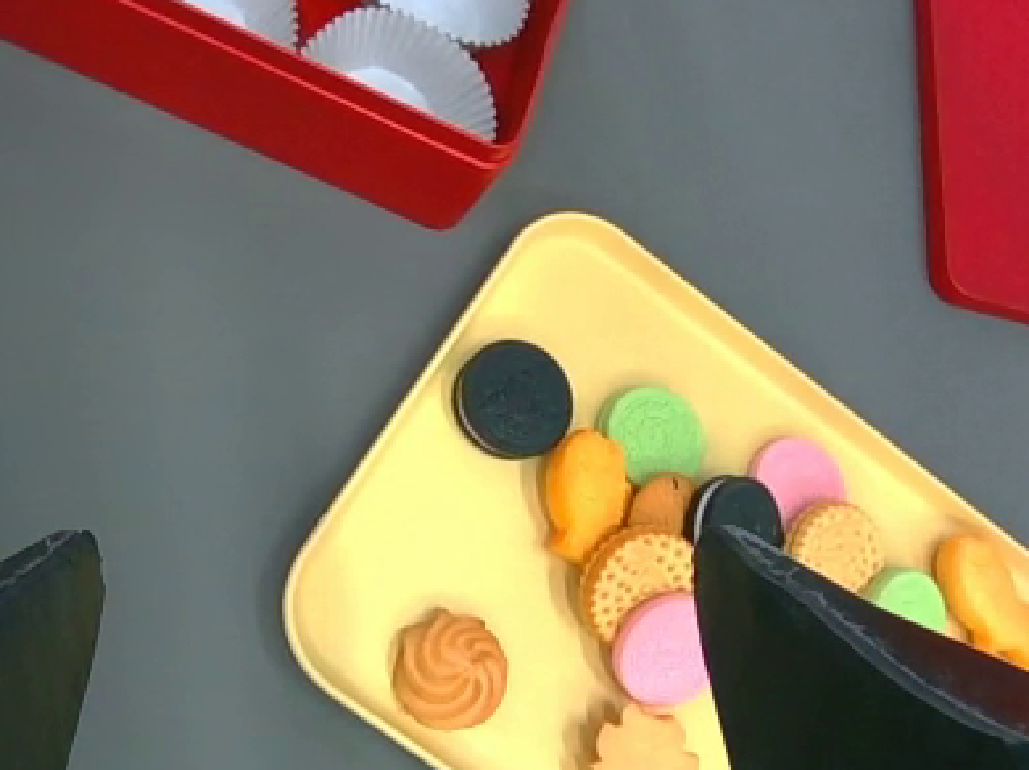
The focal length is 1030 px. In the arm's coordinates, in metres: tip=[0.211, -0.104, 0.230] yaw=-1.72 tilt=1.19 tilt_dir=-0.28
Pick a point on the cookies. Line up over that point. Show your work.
Cookies: at (666, 552)
Where the gripper would land: (209, 657)
Gap right in the picture ≈ 0.161 m
Gap up in the picture ≈ 0.040 m
Picture right, in the arm's axes = (cos(yaw), sin(yaw)) = (cos(-1.72), sin(-1.72)) = (-0.149, -0.989)
Picture up, in the arm's axes = (-sin(yaw), cos(yaw)) = (0.989, -0.149)
Move = gap right × picture right + gap up × picture up = 0.161 × (-0.149, -0.989) + 0.040 × (0.989, -0.149) = (0.016, -0.165) m
New position = tip + move = (0.211, -0.104) + (0.016, -0.165) = (0.227, -0.269) m
Distance to move = √(0.016² + (-0.165)²) = 0.166 m
Lined up to begin with (within 0.02 m)? 0.166 ≥ 0.02, so no
